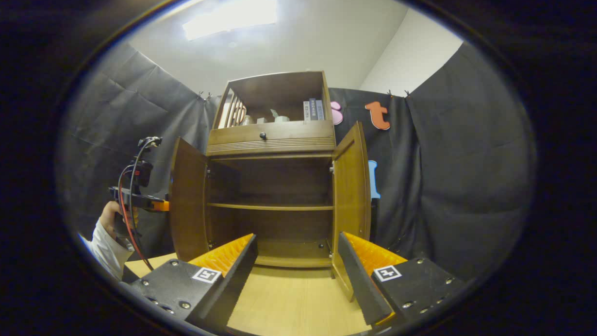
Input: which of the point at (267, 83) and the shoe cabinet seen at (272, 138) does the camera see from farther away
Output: the point at (267, 83)
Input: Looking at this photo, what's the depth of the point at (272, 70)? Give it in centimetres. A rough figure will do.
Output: about 200 centimetres
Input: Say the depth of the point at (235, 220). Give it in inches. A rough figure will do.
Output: about 33 inches
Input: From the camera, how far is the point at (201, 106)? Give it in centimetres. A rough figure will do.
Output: about 108 centimetres
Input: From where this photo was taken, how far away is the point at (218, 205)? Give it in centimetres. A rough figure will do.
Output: about 58 centimetres
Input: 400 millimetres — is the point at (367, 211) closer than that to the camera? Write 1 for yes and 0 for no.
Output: 1
